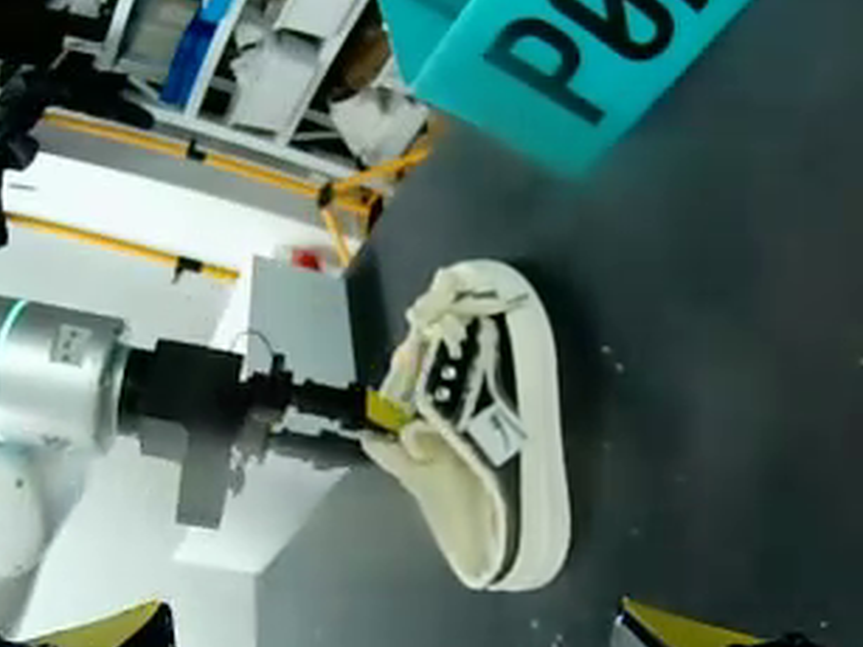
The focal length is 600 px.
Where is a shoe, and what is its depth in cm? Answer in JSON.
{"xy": [479, 454], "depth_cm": 36.7}
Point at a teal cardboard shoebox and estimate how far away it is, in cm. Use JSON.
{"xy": [501, 54], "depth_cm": 32.8}
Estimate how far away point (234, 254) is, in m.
2.517
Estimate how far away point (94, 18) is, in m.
2.433
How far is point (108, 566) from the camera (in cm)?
152.0
